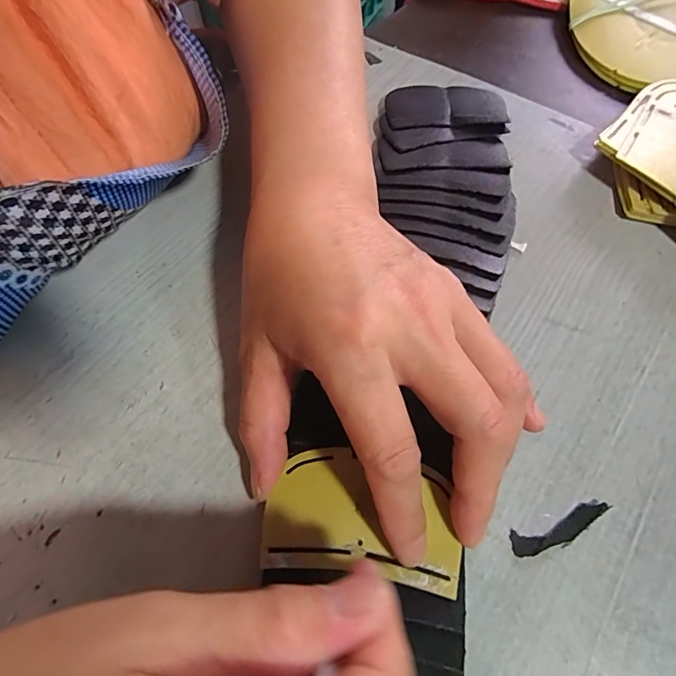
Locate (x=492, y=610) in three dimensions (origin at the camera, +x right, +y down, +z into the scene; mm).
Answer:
(59, 104, 177)

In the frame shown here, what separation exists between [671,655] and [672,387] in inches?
4.30

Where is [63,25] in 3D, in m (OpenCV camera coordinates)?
(-0.097, -0.111, 0.163)

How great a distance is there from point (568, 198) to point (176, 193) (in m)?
0.230

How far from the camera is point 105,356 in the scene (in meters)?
0.225

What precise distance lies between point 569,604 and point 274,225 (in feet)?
0.615

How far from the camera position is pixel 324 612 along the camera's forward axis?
0.115 metres

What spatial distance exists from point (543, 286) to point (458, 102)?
142 millimetres

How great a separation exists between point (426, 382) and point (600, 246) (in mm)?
159

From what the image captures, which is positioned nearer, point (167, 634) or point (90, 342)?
point (167, 634)

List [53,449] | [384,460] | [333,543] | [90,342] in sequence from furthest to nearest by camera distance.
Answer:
[90,342] > [53,449] > [333,543] > [384,460]

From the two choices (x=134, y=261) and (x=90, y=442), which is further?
(x=134, y=261)

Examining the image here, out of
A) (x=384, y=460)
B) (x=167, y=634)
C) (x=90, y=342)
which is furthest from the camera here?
(x=90, y=342)

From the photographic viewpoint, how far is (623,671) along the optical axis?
0.547ft

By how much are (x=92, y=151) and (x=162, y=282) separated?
0.071 m

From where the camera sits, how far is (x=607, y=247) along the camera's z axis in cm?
25.1

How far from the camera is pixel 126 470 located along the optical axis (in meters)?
0.200

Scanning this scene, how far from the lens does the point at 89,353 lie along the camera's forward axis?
0.742ft

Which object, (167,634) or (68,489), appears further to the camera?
(68,489)

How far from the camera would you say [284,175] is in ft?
0.650

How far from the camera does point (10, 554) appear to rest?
0.185 metres

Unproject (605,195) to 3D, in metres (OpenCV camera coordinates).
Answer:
(0.156, -0.083, 0.269)

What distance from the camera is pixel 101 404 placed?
21.4 cm
